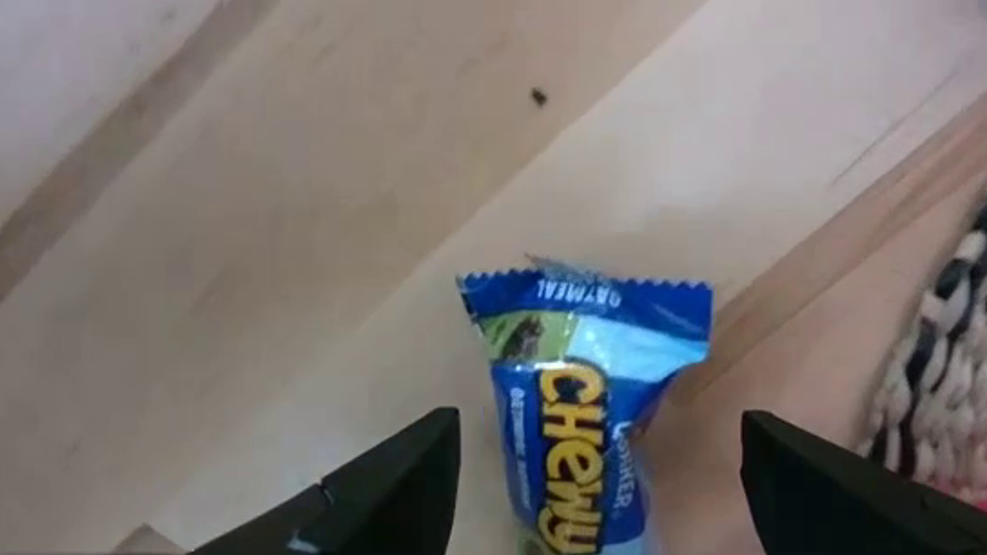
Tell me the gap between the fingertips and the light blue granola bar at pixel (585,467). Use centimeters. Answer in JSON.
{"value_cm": 1.8}

